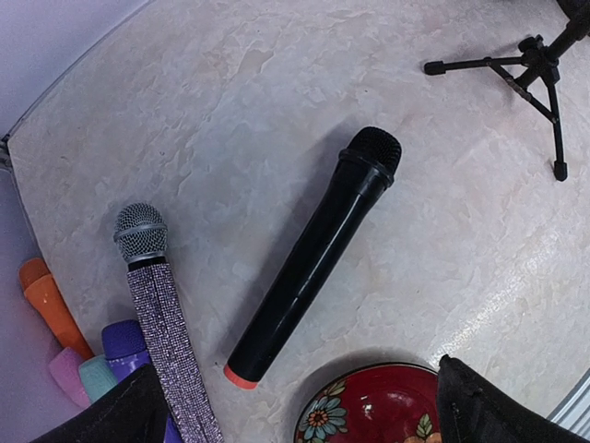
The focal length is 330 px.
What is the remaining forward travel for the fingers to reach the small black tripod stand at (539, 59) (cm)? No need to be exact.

The small black tripod stand at (539, 59) is 20 centimetres ahead.

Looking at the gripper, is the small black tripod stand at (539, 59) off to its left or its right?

From what I can see, right.

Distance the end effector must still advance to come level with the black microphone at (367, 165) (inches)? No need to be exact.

The black microphone at (367, 165): 7 inches.

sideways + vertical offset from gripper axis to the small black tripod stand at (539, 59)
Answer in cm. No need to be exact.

To center the small black tripod stand at (539, 59) on the tool axis, the gripper moves 23 centimetres to the right and 13 centimetres up.

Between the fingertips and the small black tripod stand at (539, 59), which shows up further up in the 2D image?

In the 2D image, the small black tripod stand at (539, 59) appears further up.

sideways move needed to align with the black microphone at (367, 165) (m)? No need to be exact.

Best guess: 0.05 metres to the right.

